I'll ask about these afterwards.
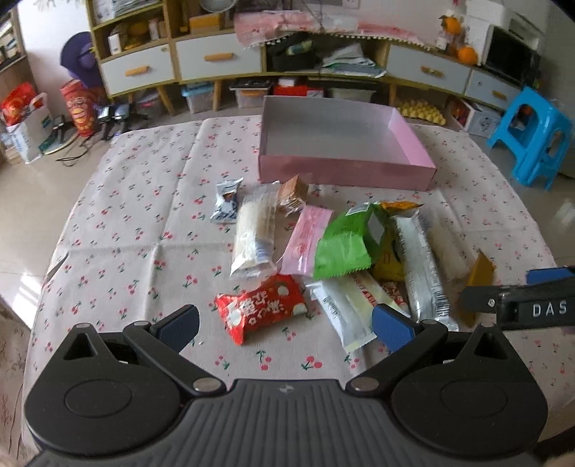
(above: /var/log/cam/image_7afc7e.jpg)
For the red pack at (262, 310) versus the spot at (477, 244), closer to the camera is the red pack at (262, 310).
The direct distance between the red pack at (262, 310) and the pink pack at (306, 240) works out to 0.078 metres.
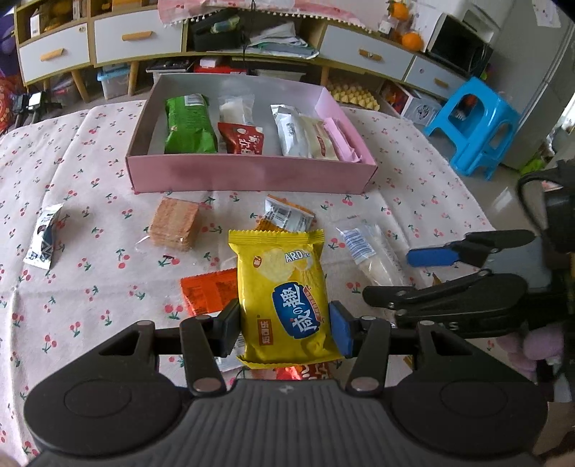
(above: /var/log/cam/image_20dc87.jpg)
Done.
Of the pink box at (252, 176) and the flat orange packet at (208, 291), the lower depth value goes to the flat orange packet.
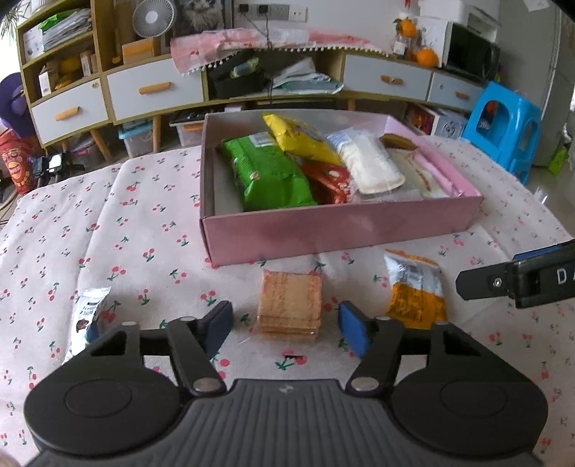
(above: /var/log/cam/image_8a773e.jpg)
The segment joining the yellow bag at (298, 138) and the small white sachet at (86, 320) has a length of 0.211 metres.
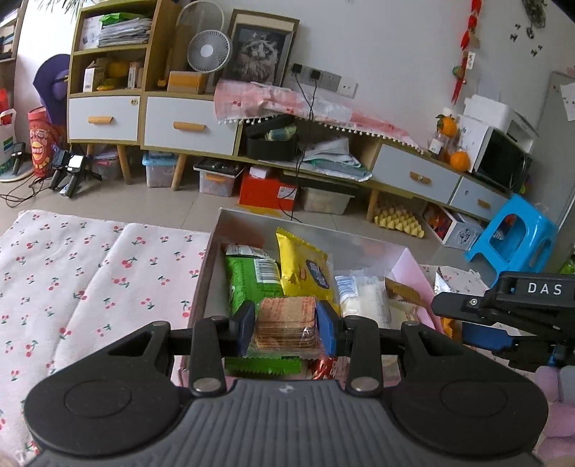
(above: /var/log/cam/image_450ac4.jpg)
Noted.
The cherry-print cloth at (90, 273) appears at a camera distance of 0.222 metres.
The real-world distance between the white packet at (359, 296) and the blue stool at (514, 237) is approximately 1.532 metres.
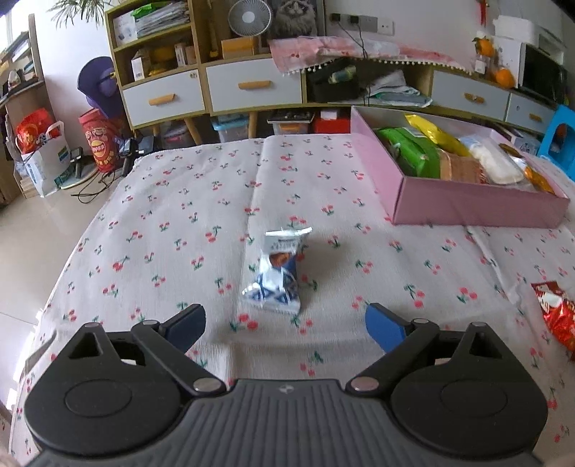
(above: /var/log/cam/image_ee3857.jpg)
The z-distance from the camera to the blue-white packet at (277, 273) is 0.166 metres.
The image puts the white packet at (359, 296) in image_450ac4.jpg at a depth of 0.220 metres.
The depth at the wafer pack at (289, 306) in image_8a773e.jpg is 0.145 metres.
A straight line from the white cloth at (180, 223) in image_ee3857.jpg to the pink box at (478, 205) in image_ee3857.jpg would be 0.269 metres long.
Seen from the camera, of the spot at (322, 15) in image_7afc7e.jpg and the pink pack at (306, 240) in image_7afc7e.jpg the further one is the spot at (322, 15) in image_7afc7e.jpg.
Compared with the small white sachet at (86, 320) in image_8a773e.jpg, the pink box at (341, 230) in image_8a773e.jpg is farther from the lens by 0.056 metres.
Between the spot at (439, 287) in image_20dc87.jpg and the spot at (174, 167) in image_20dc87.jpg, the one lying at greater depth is the spot at (174, 167) in image_20dc87.jpg.
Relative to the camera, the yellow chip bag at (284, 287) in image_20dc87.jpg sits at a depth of 0.150 metres.
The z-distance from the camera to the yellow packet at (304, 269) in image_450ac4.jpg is 0.225 metres.
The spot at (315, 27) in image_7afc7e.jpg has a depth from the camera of 0.808 metres.
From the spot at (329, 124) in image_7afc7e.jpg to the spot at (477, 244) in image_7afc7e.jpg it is 0.327 metres.
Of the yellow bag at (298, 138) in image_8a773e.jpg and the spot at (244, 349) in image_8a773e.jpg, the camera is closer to the spot at (244, 349) in image_8a773e.jpg.
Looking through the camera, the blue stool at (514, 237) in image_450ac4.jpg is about 1.109 metres away.
